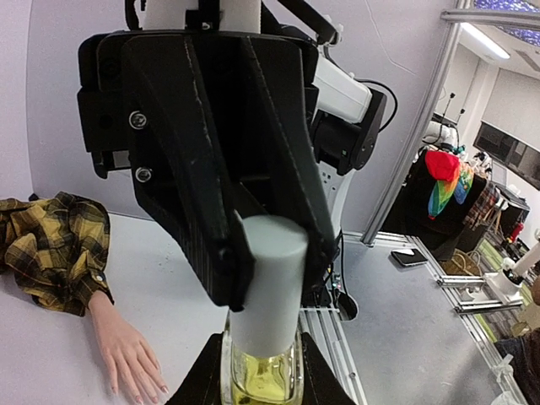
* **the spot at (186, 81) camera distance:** 3 in
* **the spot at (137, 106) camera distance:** 3 in
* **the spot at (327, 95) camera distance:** 12 in
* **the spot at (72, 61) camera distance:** 21 in
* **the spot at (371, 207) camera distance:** 33 in
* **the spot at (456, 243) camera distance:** 57 in
